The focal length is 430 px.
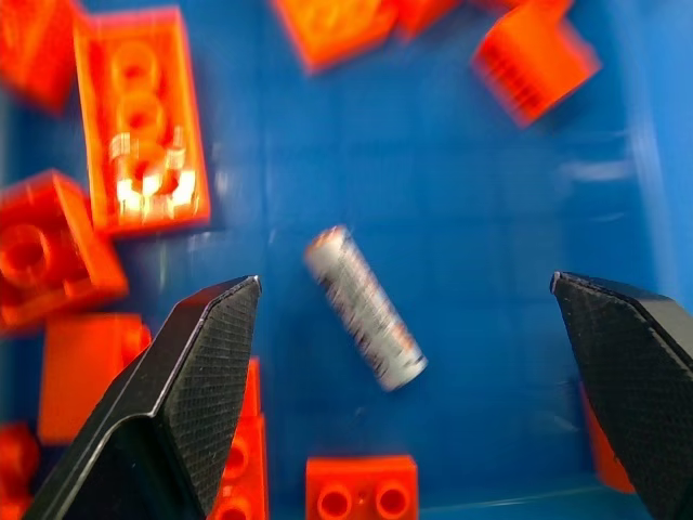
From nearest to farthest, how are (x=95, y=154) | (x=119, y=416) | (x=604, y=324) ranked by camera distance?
(x=119, y=416) → (x=604, y=324) → (x=95, y=154)

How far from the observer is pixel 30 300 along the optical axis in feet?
0.348

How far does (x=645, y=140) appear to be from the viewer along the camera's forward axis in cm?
13.5

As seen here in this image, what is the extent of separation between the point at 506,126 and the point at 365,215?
57 millimetres

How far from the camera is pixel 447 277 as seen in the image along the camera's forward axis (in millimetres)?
133

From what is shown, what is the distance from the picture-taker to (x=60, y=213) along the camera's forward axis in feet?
0.364

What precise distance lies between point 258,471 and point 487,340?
0.076 meters

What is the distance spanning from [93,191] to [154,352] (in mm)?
68

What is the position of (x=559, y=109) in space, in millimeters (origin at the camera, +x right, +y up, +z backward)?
(73, 50, -141)

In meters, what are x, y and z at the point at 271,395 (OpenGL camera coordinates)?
(-0.020, -0.039, -0.122)

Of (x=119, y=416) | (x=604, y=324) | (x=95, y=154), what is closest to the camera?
(x=119, y=416)

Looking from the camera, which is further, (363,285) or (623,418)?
(363,285)

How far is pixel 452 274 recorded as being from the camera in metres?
0.134

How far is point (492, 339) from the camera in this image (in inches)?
5.16

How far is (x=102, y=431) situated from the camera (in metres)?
0.055

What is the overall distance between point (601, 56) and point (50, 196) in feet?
0.565

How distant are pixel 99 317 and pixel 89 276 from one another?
0.011 m

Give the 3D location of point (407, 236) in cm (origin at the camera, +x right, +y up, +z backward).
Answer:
(2.1, 0.7, -13.5)

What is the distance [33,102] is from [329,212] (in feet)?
0.306

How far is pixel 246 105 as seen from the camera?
0.445ft

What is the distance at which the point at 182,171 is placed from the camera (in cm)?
12.1

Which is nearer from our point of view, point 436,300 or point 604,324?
point 604,324
